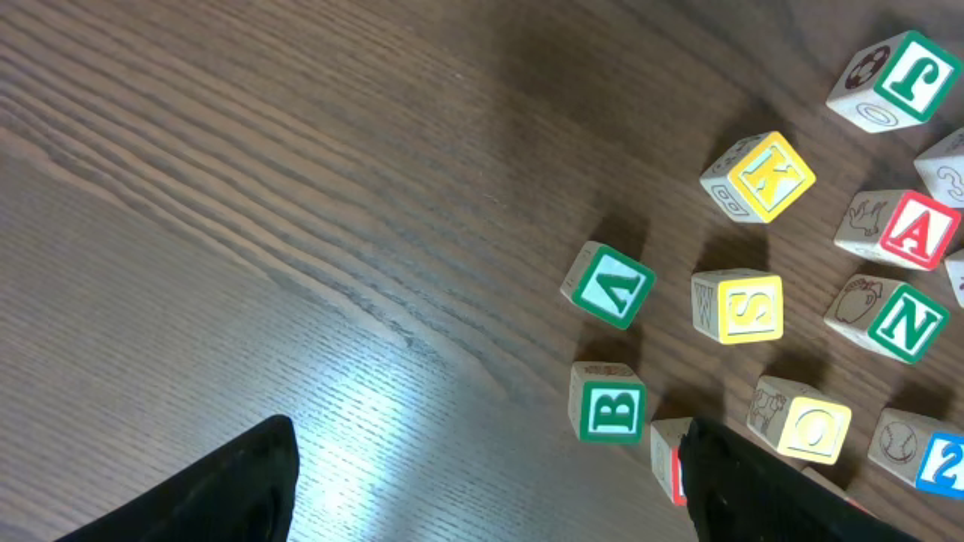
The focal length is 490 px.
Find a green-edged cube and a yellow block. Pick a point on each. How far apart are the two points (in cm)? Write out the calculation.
Green-edged cube: pixel (607, 285), depth ≈ 22.3 cm
Yellow block: pixel (771, 175), depth ≈ 21.7 cm
Difference in the image plane ≈ 8.8 cm
Depth difference = 22.3 - 21.7 = 0.6 cm
Total distance = √(difference in the image plane² + depth difference²) = √(8.8² + 0.6²) = 8.8 cm
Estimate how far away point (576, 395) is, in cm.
24.4
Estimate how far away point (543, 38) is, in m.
0.239
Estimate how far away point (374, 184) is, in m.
0.247
